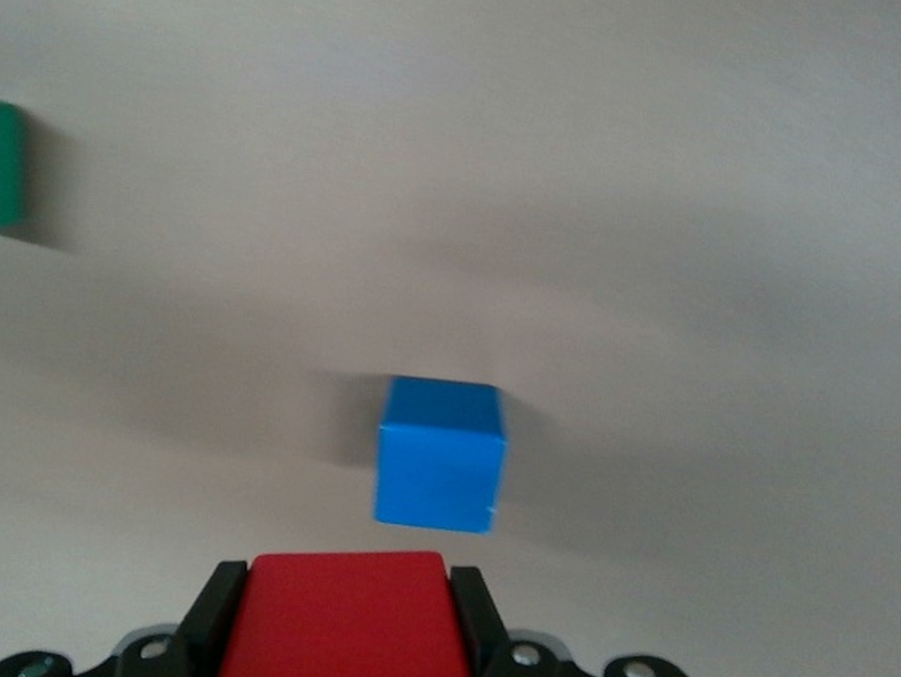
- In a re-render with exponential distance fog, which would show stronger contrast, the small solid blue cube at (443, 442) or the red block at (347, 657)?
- The red block
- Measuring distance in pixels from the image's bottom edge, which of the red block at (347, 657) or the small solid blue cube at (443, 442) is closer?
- The red block
